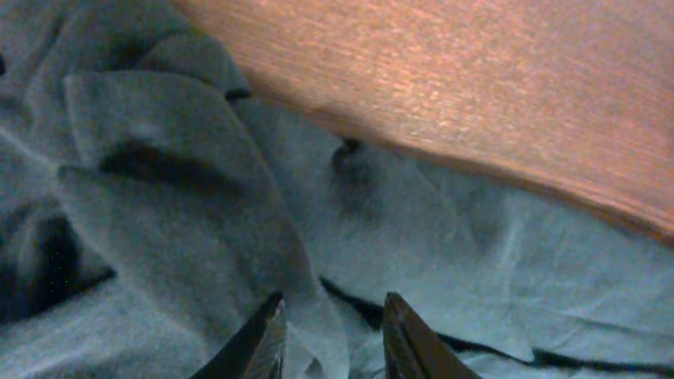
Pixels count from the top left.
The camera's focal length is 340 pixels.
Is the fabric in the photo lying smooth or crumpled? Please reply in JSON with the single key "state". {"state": "crumpled"}
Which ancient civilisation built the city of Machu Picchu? Machu Picchu was built by the Inca civilisation.
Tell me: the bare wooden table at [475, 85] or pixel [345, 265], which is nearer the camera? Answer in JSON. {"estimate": "pixel [345, 265]"}
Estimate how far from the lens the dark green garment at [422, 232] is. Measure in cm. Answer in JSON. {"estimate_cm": 16.8}
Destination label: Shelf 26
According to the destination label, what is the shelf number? Shelf 26
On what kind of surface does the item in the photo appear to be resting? It appears to be resting on a brown, wood-like surface.
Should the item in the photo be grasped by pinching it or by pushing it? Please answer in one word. Pinching
